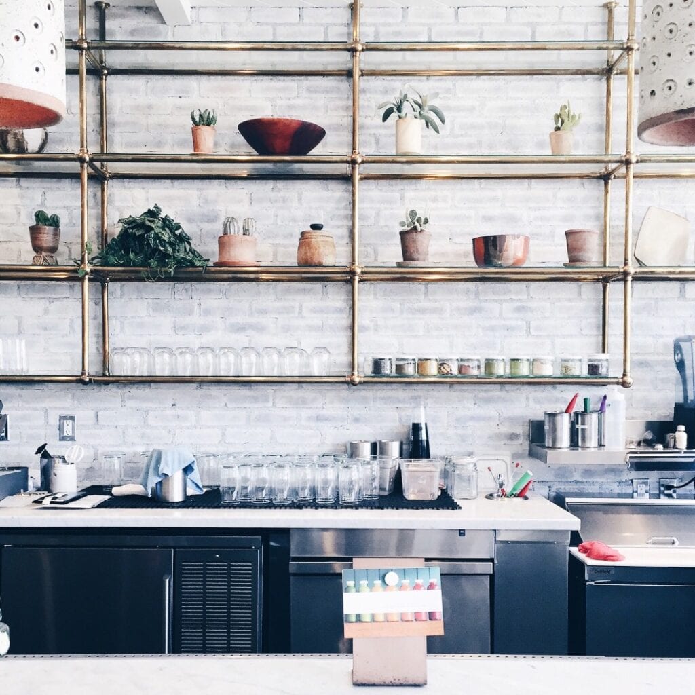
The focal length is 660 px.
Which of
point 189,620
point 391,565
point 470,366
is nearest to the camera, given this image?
point 391,565

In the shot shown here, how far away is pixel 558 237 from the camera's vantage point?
10.8 feet

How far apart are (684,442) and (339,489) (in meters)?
1.61

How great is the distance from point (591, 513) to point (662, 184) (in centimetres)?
164

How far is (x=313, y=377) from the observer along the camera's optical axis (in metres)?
3.00

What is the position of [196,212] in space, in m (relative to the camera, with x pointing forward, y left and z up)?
(3.29, 0.75, 0.67)

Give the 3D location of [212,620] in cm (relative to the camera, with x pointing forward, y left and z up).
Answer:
(250, 51, -103)

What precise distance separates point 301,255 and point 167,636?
5.45 ft

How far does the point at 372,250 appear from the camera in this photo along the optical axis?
10.8 feet

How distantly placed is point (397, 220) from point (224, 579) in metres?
1.85

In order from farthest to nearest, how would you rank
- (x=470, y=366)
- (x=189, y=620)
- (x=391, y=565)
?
(x=470, y=366) → (x=189, y=620) → (x=391, y=565)

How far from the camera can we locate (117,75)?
326 cm

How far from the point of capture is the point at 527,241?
2.99 metres

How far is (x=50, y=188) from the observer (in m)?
3.26

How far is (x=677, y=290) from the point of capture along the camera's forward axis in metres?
3.26

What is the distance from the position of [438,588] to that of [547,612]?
1.55 metres

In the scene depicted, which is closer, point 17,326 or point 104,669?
point 104,669

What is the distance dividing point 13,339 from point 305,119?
69.9 inches

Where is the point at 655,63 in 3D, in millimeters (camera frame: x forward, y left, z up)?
(1053, -491, 452)

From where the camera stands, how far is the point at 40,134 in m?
3.10

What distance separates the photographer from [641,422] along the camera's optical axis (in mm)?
3172

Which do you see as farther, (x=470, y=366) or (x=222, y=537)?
(x=470, y=366)

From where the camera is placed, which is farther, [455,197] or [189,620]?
[455,197]
